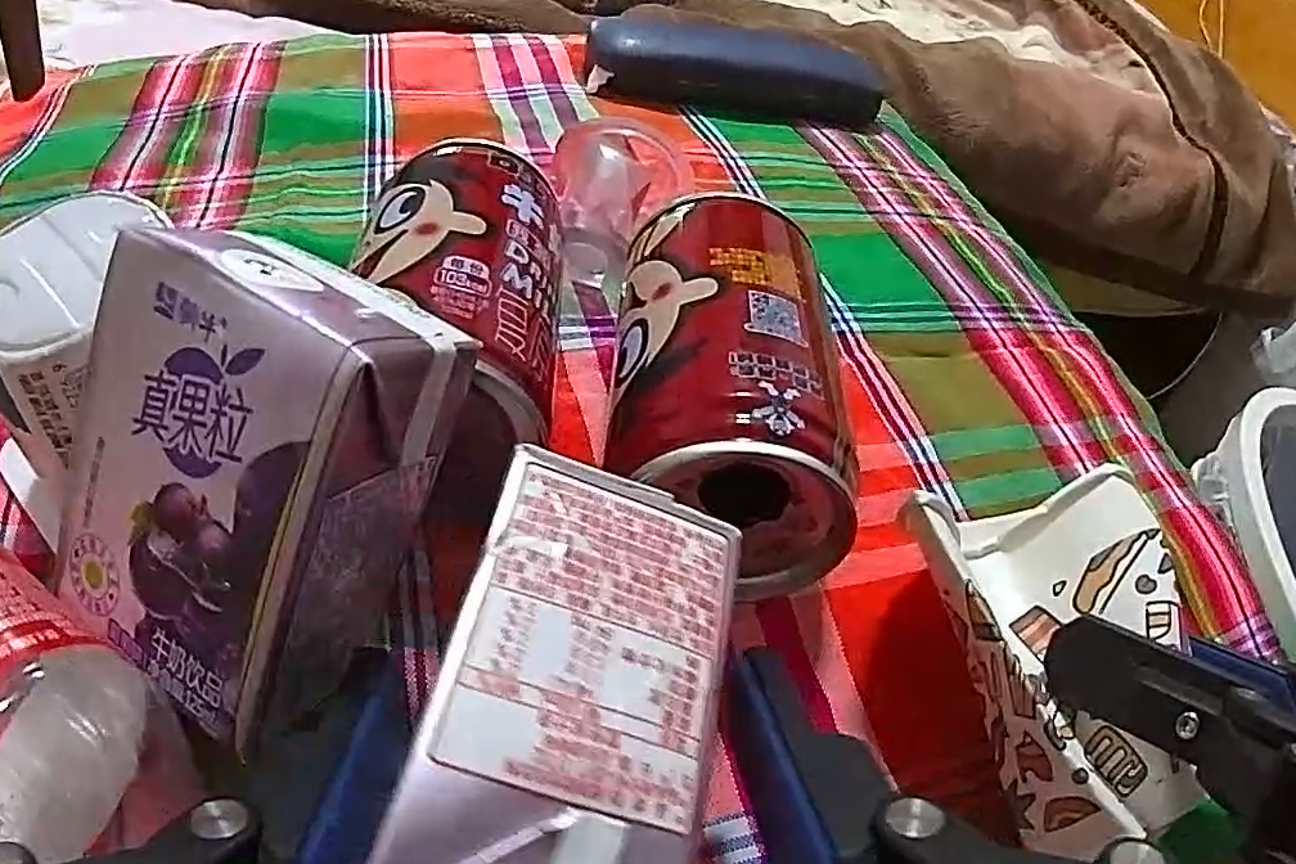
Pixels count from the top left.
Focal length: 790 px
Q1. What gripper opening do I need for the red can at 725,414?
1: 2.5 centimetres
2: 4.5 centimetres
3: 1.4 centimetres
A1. 2: 4.5 centimetres

